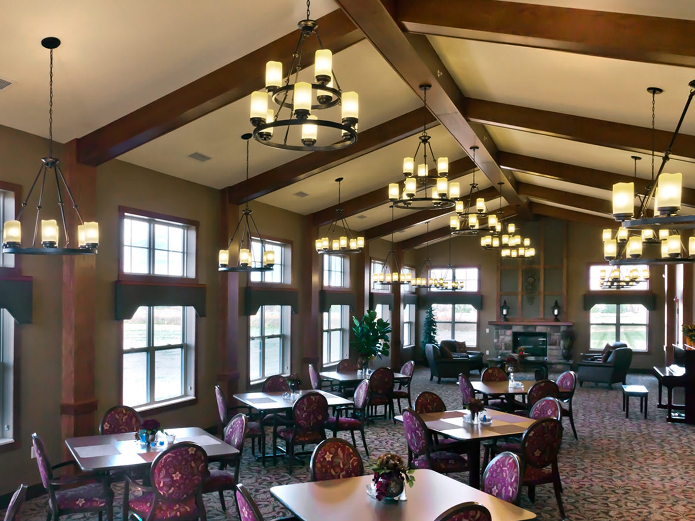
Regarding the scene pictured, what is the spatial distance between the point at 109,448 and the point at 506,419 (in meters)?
4.10

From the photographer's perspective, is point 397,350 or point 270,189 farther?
point 397,350

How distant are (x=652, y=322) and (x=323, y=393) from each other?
41.6ft

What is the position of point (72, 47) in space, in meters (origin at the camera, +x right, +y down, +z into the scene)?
(-2.26, -1.74, 4.77)

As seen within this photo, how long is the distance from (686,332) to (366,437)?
19.8ft

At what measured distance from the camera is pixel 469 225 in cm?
844

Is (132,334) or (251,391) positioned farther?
(251,391)

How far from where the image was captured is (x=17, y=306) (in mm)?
5758

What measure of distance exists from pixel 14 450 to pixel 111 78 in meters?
3.80

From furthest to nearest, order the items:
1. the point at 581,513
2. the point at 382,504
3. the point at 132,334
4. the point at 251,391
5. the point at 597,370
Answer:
the point at 597,370 > the point at 251,391 > the point at 132,334 > the point at 581,513 > the point at 382,504

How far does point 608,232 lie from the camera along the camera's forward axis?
8.38 meters

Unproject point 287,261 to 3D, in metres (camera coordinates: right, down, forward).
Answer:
(-1.17, 0.01, 11.55)

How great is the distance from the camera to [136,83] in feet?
18.4

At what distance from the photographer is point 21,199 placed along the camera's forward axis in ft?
19.4

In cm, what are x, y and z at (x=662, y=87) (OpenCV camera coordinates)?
(283, -156, 559)

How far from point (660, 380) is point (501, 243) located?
12.2 ft

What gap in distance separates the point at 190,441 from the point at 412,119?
17.0 ft

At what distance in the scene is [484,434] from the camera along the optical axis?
5.90 m

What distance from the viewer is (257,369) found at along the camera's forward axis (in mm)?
10623

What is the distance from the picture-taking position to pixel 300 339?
38.9ft

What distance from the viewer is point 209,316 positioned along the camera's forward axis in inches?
354

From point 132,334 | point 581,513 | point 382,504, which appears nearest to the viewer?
point 382,504

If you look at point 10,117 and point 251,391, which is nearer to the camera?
point 10,117
